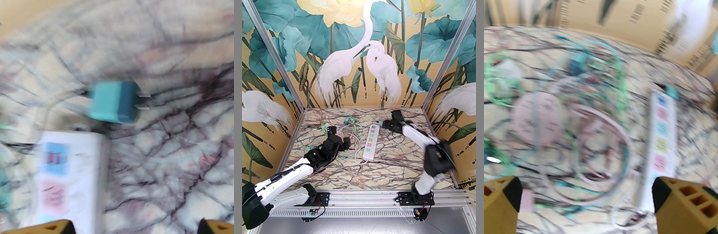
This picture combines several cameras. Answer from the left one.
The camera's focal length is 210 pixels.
Are you pointing at the teal plug at <114, 102> closely enough that the miss is under 1 cm? Write 1 for yes and 0 for no.
0
Left or right of the claw is the strip at <69, 174>?
Left
If we only count the gripper's forward direction, how far is the teal plug at <114, 102> from the fingertips, in centimeters?
About 13.0 cm
